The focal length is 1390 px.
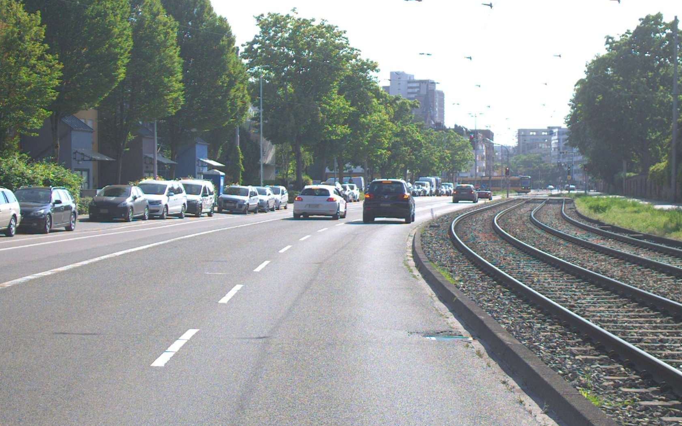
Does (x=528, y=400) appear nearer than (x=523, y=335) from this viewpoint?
Yes

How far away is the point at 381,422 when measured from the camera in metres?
8.87

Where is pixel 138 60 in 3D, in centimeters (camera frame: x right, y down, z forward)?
(-913, -683, 6284)

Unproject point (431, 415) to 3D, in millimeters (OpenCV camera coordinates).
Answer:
(608, 1343, 9325)

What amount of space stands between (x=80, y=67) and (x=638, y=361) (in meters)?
51.2

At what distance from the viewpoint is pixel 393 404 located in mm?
9550

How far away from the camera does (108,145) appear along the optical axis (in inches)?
3044

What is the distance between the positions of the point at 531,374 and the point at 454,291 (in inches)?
327

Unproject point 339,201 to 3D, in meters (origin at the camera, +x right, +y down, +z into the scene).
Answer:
(-0.04, -0.45, 54.31)

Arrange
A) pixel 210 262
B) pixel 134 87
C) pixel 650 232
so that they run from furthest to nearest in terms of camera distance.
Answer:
pixel 134 87
pixel 650 232
pixel 210 262

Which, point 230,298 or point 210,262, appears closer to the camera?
point 230,298

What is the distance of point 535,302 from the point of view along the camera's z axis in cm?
1783

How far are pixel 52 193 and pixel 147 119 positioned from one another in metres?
25.1

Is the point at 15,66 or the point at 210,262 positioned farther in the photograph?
the point at 15,66

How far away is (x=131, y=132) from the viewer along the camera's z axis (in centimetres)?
7298

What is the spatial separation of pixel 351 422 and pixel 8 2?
162ft

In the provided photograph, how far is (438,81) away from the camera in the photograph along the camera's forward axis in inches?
2429

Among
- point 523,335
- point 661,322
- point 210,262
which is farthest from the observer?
point 210,262

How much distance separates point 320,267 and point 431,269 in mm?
2044

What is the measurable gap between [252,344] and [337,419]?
160 inches

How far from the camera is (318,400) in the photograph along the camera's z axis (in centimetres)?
965

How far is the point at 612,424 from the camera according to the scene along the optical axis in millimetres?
8332

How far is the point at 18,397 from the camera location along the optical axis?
964cm
